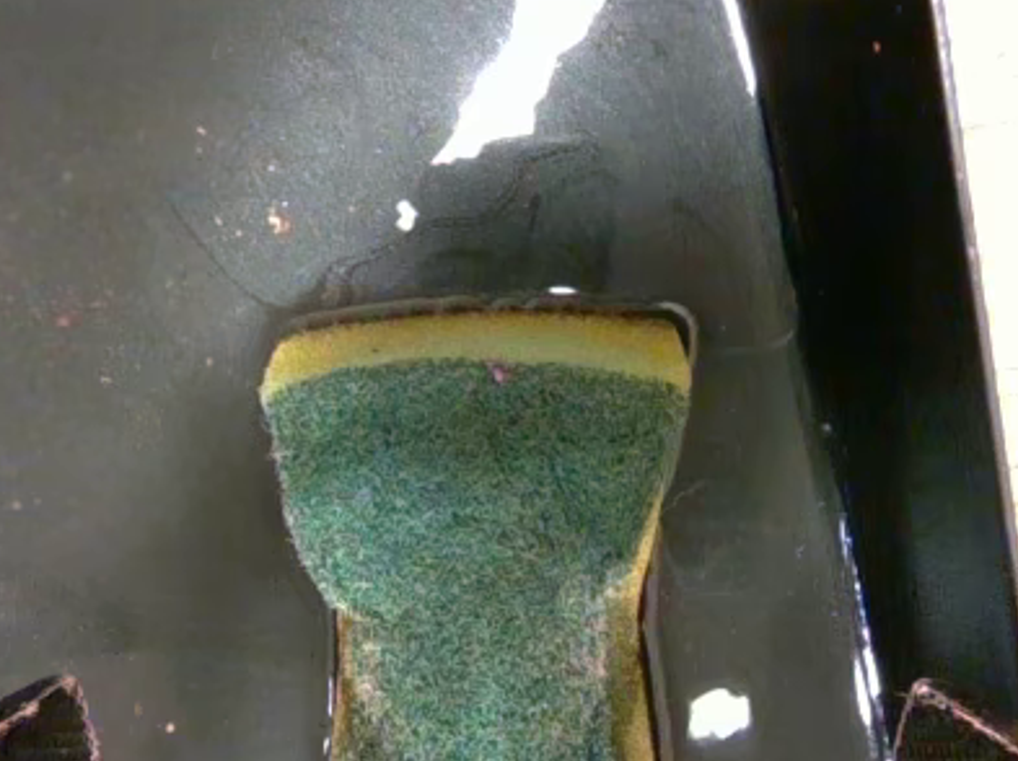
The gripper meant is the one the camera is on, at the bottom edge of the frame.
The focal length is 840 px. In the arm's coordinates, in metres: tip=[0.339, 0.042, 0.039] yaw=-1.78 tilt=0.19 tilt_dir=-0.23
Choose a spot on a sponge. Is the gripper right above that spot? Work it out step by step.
Sponge: at (485, 575)
Spot straight below the gripper: (488, 670)
Gap right in the picture ≈ -0.001 m
Gap up in the picture ≈ 0.012 m
Picture right, in the arm's axes = (cos(yaw), sin(yaw)) = (cos(-1.78), sin(-1.78)) = (-0.208, -0.978)
Picture up, in the arm's axes = (-sin(yaw), cos(yaw)) = (0.978, -0.208)
Move = gap right · picture right + gap up · picture up = -0.001 · (-0.208, -0.978) + 0.012 · (0.978, -0.208) = (0.012, -0.002) m
New position = tip + move = (0.339, 0.042) + (0.012, -0.002) = (0.351, 0.040) m
Distance to move = √(0.012² + (-0.002)²) = 0.012 m
Lined up (within 0.02 m)? 0.012 < 0.02, so yes
